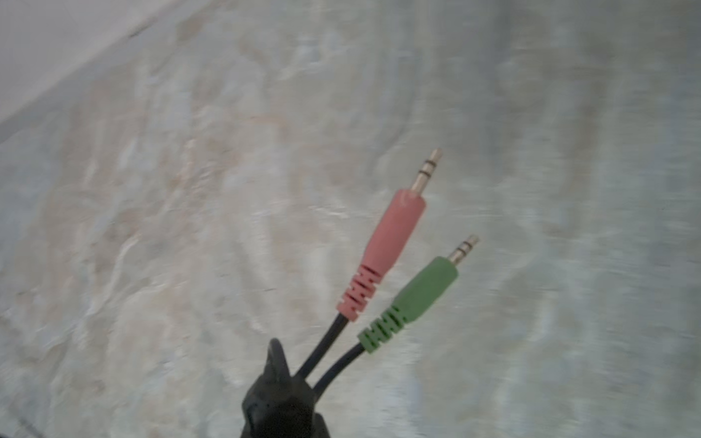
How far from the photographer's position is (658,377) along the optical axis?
0.189 metres

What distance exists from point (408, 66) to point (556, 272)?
0.142 m

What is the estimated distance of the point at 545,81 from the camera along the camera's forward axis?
217 millimetres

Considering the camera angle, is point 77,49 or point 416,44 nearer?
point 416,44

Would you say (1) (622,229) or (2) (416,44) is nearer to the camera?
(1) (622,229)

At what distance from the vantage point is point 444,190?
22.0 centimetres

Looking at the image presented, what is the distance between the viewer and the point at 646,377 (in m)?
0.190

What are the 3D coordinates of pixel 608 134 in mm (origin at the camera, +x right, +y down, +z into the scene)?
(128, -40, 207)

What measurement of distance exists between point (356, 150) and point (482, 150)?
7.4cm

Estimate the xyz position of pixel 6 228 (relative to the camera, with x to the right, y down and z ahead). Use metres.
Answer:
(-0.378, 0.007, 0.306)

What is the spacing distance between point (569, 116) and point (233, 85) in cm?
22.0

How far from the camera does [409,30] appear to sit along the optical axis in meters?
0.237

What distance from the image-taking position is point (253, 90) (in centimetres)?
25.7

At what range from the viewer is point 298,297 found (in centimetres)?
23.0

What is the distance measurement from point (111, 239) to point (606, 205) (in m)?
0.352

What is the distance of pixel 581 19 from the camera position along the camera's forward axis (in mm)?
217

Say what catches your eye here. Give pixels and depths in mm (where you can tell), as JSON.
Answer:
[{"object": "black cable", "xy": [321, 345]}, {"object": "green plug", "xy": [418, 296], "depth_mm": 114}, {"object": "worktop", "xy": [550, 180], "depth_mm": 209}, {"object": "pink plug", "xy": [386, 253], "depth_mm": 114}]
